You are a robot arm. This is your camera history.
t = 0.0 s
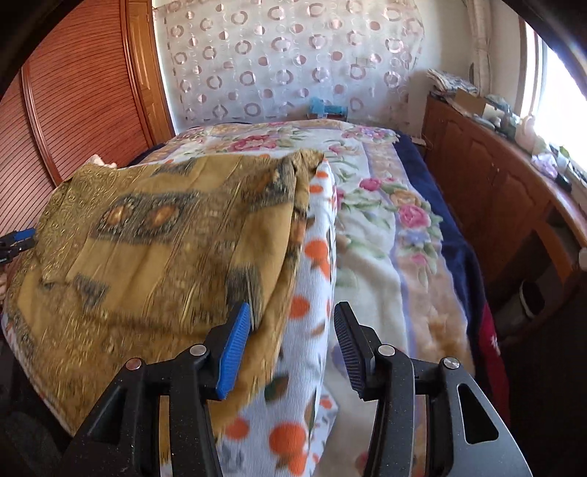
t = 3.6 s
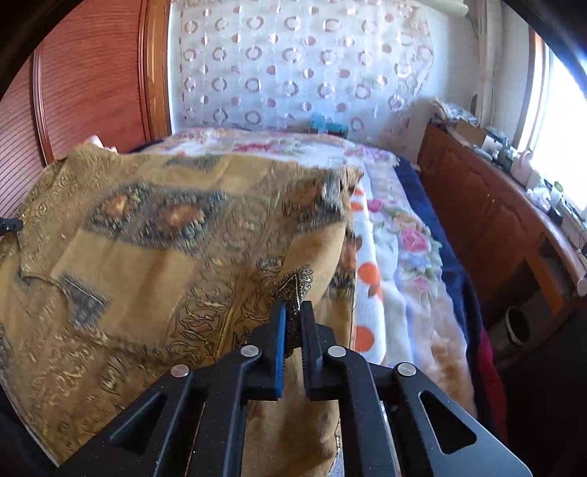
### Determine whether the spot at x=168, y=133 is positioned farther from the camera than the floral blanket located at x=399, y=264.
yes

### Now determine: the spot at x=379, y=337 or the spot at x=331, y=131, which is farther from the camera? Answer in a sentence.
Out of the spot at x=379, y=337 and the spot at x=331, y=131, the one further from the camera is the spot at x=331, y=131.

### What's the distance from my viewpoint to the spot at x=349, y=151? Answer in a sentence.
The spot at x=349, y=151 appears at a camera distance of 113.9 centimeters.

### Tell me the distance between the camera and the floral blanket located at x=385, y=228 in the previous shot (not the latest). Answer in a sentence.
Seen from the camera, the floral blanket located at x=385, y=228 in the previous shot (not the latest) lies at a depth of 60.1 centimeters.

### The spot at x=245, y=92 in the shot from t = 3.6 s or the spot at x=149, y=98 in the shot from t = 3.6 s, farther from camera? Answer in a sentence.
Given the spot at x=245, y=92 in the shot from t = 3.6 s and the spot at x=149, y=98 in the shot from t = 3.6 s, the farther one from the lens is the spot at x=245, y=92 in the shot from t = 3.6 s.

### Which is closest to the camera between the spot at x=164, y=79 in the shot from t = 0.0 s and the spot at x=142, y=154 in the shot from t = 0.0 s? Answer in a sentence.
Weighing the spot at x=164, y=79 in the shot from t = 0.0 s against the spot at x=142, y=154 in the shot from t = 0.0 s for camera distance, the nearer is the spot at x=142, y=154 in the shot from t = 0.0 s.

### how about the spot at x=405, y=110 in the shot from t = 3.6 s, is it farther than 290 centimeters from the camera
no

